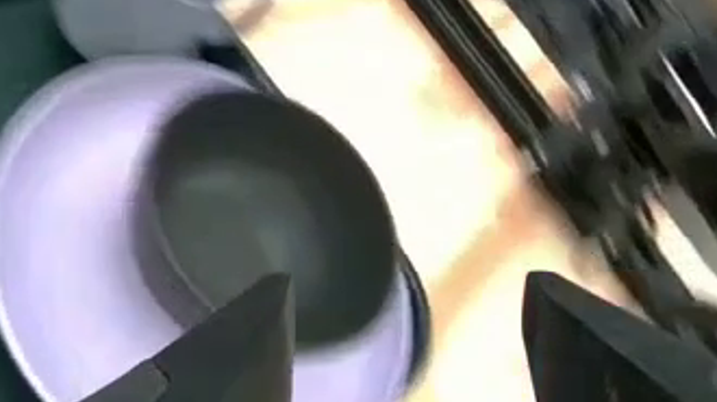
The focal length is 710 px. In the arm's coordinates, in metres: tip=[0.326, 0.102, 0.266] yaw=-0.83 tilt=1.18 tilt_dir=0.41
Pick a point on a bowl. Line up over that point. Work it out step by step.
Bowl: at (272, 209)
Going straight down, the gripper lands: below the picture
Offset right in the picture ≈ 0.098 m
Offset up in the picture ≈ 0.205 m
Picture right, in the arm's axes = (cos(yaw), sin(yaw)) = (cos(-0.83), sin(-0.83)) = (0.675, -0.738)
Picture up, in the arm's axes = (-sin(yaw), cos(yaw)) = (0.738, 0.675)
Move = offset right · picture right + offset up · picture up = 0.098 · (0.675, -0.738) + 0.205 · (0.738, 0.675) = (0.217, 0.066) m
Goal = tip + move = (0.326, 0.102) + (0.217, 0.066) = (0.543, 0.168) m
Distance to move = √(0.217² + 0.066²) = 0.227 m
Lined up to begin with (within 0.02 m)? 0.227 ≥ 0.02, so no
